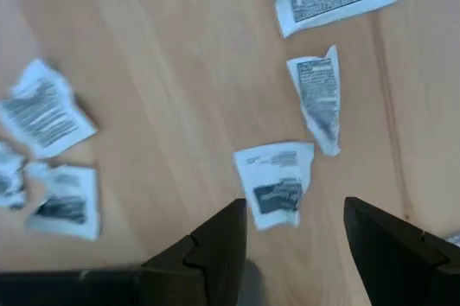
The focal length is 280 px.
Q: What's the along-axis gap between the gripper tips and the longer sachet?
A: 2.6 inches
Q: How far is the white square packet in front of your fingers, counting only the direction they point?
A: 2.7 inches
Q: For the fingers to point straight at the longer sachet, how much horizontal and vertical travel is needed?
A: right by 0.7 inches; up by 1.3 inches
